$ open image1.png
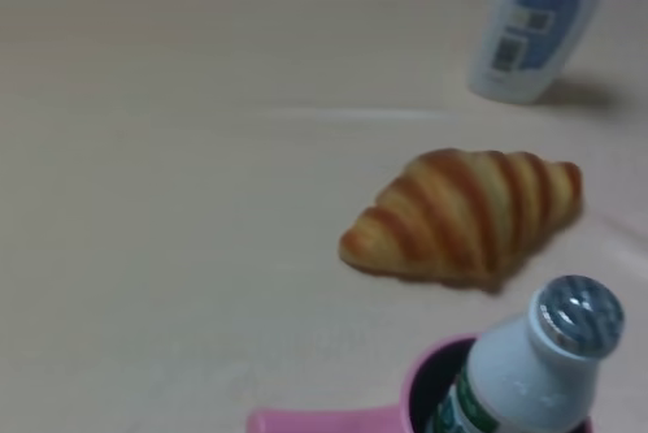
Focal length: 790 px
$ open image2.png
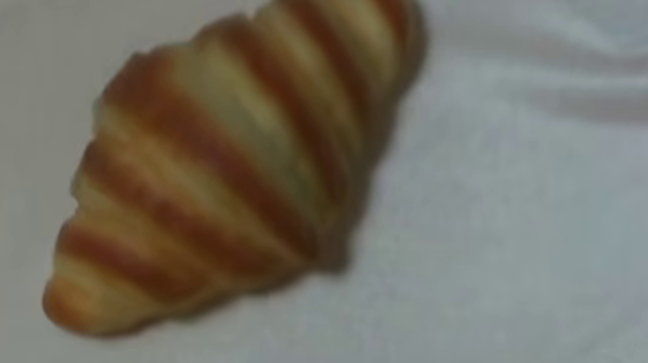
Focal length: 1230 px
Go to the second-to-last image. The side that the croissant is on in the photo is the right.
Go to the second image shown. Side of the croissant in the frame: left.
